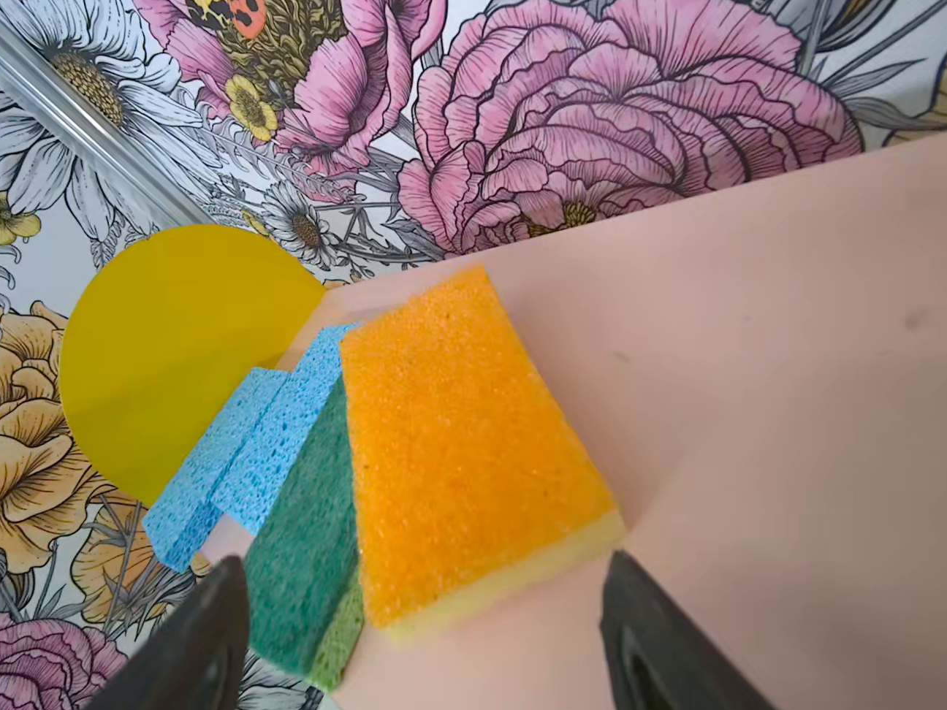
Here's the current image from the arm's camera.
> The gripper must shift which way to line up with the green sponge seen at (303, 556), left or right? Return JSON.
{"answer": "left"}
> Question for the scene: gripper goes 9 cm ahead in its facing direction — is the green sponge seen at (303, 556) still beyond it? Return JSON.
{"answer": false}
